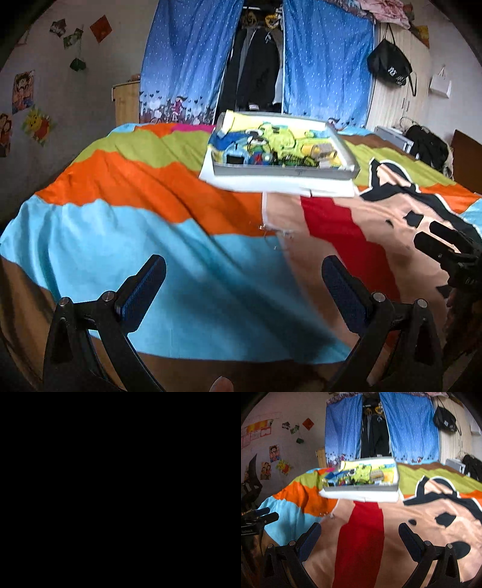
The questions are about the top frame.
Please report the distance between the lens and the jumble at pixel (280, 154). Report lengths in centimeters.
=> 43.7
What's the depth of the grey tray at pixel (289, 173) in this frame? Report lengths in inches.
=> 14.8
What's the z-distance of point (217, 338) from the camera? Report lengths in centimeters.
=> 13.5
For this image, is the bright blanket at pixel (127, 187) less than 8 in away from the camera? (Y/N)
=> N
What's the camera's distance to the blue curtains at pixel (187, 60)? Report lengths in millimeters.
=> 897
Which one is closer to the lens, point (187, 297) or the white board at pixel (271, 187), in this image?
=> point (187, 297)
